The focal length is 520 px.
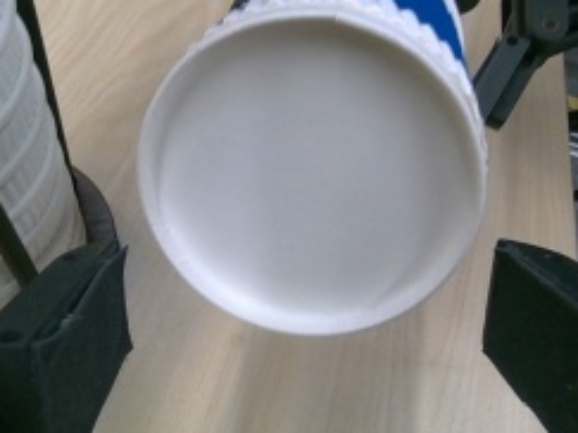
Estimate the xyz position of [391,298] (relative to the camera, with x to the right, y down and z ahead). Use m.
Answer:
(0.021, 0.017, 0.109)

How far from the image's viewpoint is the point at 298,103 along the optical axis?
3.76 inches

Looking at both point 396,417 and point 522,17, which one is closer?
point 522,17

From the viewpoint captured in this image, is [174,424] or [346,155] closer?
[346,155]

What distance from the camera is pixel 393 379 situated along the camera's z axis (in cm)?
21.0

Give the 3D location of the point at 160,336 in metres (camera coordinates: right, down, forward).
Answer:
(-0.051, 0.048, 0.200)

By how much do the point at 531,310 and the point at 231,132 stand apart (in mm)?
60

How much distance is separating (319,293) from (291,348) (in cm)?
10.5

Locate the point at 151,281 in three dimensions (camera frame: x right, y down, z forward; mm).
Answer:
(-58, 27, 212)

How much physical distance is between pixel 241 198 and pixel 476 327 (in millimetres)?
167

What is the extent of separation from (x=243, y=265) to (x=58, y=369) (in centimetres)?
4.9

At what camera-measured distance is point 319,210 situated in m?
0.10

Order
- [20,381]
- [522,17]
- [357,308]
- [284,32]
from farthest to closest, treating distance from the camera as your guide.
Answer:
[522,17] > [357,308] > [284,32] > [20,381]

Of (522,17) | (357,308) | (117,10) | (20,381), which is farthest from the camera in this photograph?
(117,10)

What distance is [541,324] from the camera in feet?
0.25

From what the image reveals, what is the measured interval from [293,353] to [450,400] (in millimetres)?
67

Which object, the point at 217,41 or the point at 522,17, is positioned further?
the point at 522,17

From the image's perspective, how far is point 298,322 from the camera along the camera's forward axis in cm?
11.2

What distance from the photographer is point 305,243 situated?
107 millimetres

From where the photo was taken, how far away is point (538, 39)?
151 mm

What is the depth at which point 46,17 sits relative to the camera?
28.9 centimetres

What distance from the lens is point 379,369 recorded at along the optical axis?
212 millimetres

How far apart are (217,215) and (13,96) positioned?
59 millimetres
